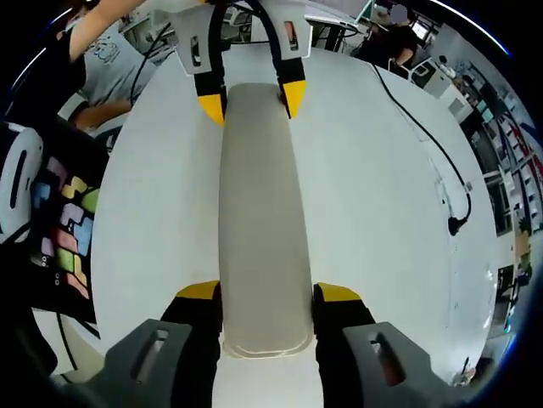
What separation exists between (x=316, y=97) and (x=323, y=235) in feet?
0.751

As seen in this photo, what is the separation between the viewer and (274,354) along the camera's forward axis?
0.074 metres

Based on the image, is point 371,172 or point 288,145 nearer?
point 288,145

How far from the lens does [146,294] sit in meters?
0.140

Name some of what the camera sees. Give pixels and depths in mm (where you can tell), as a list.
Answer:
- white table (373, 221): 192 mm
- black cable (448, 158)

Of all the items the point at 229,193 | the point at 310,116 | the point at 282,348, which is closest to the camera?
the point at 282,348

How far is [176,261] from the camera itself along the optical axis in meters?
0.157

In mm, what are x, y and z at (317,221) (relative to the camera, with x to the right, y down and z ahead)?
(51, 19, 185)

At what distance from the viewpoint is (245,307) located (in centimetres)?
8.5

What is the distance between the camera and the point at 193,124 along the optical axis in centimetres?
21.6

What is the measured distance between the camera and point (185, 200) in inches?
7.07

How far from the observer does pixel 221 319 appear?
8.2cm

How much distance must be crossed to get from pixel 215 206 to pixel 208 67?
0.440ft

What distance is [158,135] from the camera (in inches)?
8.13

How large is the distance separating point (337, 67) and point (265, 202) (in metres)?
0.427

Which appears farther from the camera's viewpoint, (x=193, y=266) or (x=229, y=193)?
(x=193, y=266)

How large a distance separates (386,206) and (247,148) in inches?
7.59

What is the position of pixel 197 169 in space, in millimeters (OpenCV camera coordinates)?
(-84, -39, 193)
